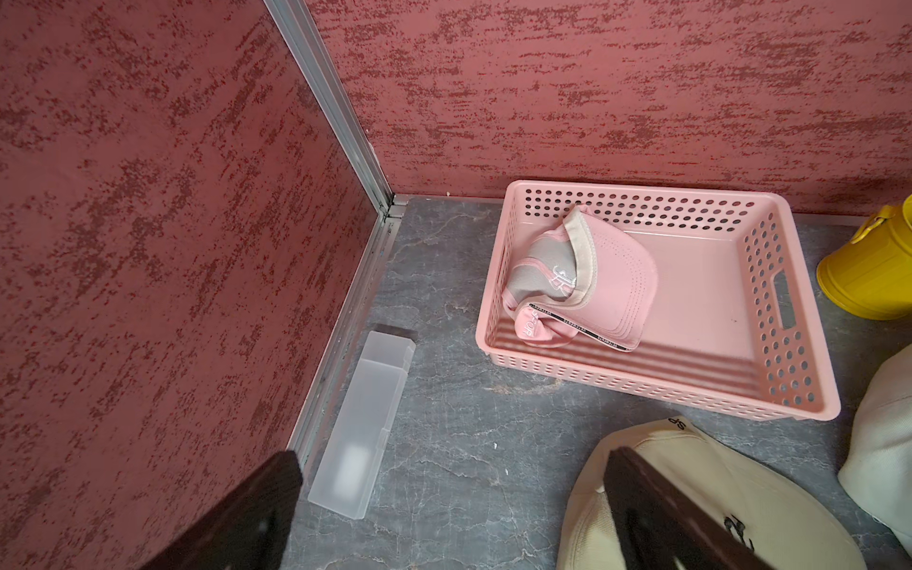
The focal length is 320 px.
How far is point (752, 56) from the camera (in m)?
0.34
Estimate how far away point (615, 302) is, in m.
0.43
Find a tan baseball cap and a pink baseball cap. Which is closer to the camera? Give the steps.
Tan baseball cap: pixel (767, 511), depth ≈ 30.9 cm
Pink baseball cap: pixel (606, 305), depth ≈ 43.1 cm
Comparison: 30.9 < 43.1
Closer to the camera: tan baseball cap
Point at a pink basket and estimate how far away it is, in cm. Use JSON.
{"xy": [733, 353], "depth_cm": 39.5}
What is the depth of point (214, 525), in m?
0.07
